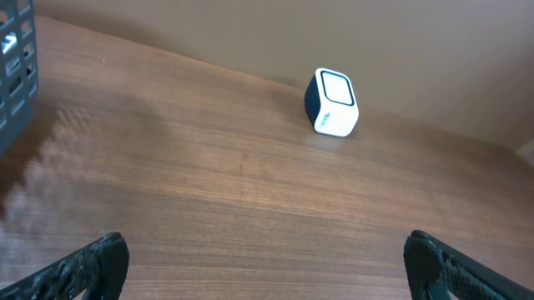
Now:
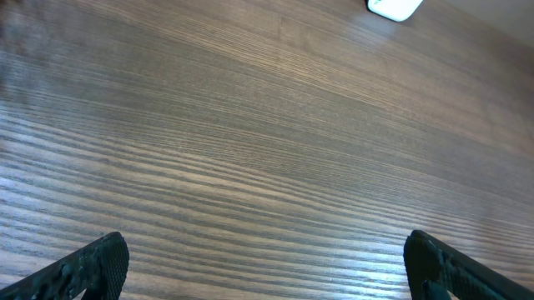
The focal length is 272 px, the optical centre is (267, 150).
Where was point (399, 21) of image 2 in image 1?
[343, 136]
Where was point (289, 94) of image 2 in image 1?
[254, 224]
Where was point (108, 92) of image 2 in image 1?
hidden
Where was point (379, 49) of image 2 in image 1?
[329, 165]
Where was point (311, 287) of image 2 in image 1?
out of view
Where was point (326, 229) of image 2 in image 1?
out of view
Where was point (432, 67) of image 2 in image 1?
[379, 171]
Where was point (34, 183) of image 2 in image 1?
out of view
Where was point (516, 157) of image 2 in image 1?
[471, 242]
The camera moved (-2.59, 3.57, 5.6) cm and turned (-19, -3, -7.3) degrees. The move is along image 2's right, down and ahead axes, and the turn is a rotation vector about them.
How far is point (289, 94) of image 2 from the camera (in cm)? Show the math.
Match in image 1: (254, 224)
Lens distortion: small
With the camera's turn undone = (254, 224) rotated by (19, 3, 7.3) degrees = (265, 131)
Parallax in y = 131 - 94 = 37 px
Pixels from centre = 131 - 150 = -19 px
Depth = (focal length * move down - pixels from centre * move ahead) / parallax = (272 * 3.57 - (-19) * 5.6) / 37 = (971.04 - (-106.4)) / 37 = 1077.44 / 37 = 29.1 cm
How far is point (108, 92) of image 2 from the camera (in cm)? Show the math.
Match in image 1: hidden, so can't triangulate
Depth ≈ 21.7 cm
